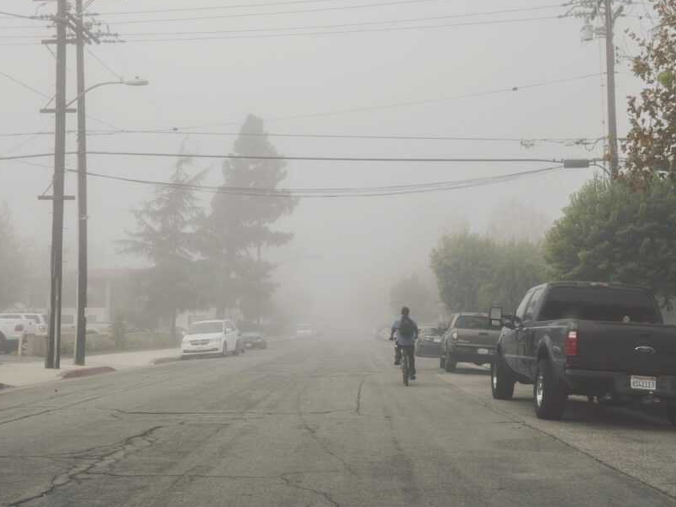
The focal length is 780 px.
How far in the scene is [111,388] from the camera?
17.1 meters

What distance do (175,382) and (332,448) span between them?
10.7 metres

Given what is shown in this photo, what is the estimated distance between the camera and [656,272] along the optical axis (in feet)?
77.1

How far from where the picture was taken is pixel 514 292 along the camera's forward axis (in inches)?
1740

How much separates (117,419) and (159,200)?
51427 millimetres

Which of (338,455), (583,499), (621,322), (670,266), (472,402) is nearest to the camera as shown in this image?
(583,499)

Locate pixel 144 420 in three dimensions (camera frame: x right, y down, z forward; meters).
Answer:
(-2.78, 2.40, 11.19)

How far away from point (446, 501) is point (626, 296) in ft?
26.3

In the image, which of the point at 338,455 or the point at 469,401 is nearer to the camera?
the point at 338,455

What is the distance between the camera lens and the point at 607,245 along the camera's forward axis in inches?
943

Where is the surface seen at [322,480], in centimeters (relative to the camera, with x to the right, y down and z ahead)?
(-14, 205, 710)

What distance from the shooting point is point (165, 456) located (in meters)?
8.22

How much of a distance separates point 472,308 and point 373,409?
38.7 meters

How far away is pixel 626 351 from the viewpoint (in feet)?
36.7

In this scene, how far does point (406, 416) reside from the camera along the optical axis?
12.1m

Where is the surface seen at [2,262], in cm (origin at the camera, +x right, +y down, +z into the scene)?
(-2632, 72, 6075)

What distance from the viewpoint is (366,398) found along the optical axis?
48.8 feet

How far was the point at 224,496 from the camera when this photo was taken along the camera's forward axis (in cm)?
638

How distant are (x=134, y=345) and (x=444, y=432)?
113 ft

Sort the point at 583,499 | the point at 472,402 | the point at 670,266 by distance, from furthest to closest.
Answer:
the point at 670,266 > the point at 472,402 > the point at 583,499

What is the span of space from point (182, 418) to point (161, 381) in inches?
313

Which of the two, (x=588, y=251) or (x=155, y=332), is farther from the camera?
(x=155, y=332)

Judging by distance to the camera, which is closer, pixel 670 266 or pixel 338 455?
pixel 338 455
